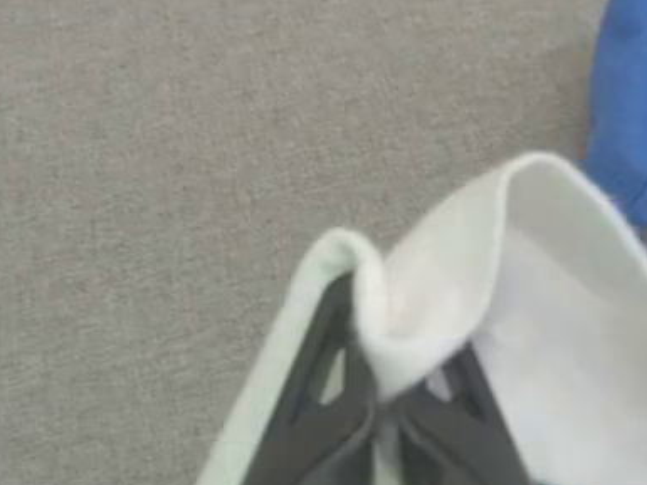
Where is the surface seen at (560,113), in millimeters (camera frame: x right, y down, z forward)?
(72, -40, 249)

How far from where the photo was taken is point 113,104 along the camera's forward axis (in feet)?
0.923

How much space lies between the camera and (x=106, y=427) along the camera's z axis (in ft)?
0.758

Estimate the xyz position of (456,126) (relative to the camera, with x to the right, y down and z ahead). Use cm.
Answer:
(4.1, -3.6, 25.4)

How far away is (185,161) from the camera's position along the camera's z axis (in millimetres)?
265

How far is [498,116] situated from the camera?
0.828 feet

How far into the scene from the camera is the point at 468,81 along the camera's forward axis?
0.855ft

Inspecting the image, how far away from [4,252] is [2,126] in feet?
0.164

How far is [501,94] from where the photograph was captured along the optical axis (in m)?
0.256

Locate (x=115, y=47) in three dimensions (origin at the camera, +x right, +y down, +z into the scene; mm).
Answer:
(-73, -69, 294)

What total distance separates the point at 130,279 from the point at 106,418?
0.138 ft

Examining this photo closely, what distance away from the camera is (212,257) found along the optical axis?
0.812 feet

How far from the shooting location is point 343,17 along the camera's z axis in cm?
28.2

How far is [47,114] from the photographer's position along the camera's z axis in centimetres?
28.5
